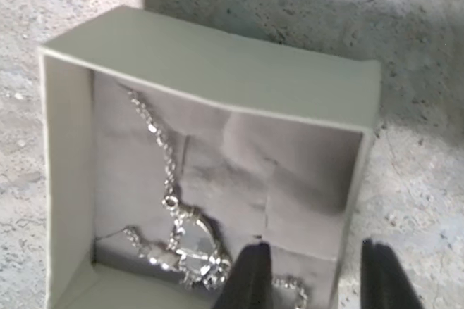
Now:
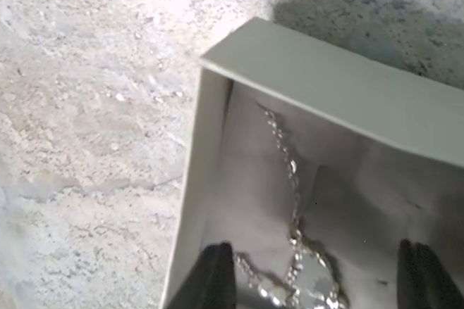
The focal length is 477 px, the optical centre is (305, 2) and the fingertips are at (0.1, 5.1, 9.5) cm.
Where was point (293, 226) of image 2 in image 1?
[169, 195]
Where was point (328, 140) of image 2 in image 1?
[189, 111]
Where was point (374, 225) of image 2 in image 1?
[242, 185]
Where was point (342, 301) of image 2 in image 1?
[224, 258]
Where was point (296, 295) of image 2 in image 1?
[183, 259]
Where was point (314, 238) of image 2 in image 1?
[192, 203]
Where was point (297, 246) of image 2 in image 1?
[175, 212]
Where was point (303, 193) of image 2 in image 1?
[175, 163]
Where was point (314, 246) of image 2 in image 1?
[192, 210]
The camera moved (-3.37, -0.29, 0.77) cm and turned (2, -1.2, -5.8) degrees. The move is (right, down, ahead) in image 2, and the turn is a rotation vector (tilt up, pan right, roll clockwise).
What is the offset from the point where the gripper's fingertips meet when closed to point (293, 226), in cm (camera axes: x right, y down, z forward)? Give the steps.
Same point in image 1: (169, 195)
Lens distortion: small
With the camera's turn undone = (169, 195) rotated by (-2, 1.2, 5.8) degrees = (158, 199)
Parallax in x = 158 − 293 = -135 px
Pixels from centre = 158 − 305 = -147 px
Depth = (focal length × move right − pixels from centre × move ahead) / parallax = (477 × (-3.37) − (-147) × 0.77) / (-135) = (-1607.49 − (-113.19)) / (-135) = -1494.3 / (-135) = 11.1 cm
Right of the camera ≈ -0.3 cm
Down from the camera ≈ 4.9 cm
Offset = (right, down, depth) − fingertips = (-0.3, 4.9, 11.1) − (0.1, 5.1, 9.5) = (-0.4, -0.2, 1.6) cm
Between the fingers? maybe
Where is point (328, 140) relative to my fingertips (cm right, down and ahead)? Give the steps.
Same point in image 1: (189, 111)
Lens distortion: small
With the camera's turn undone = (189, 111) rotated by (-2, 1.2, 5.8) degrees = (187, 116)
Parallax in x = 187 − 328 = -141 px
Pixels from centre = 187 − 305 = -118 px
Depth = (focal length × move right − pixels from centre × move ahead) / parallax = (477 × (-3.37) − (-118) × 0.77) / (-141) = (-1607.49 − (-90.86)) / (-141) = -1516.63 / (-141) = 10.8 cm
Right of the camera ≈ 0.5 cm
Down from the camera ≈ 2.9 cm
Offset = (right, down, depth) − fingertips = (0.5, 2.9, 10.8) − (0.1, 5.1, 9.5) = (0.4, -2.2, 1.3) cm
Between the fingers? no
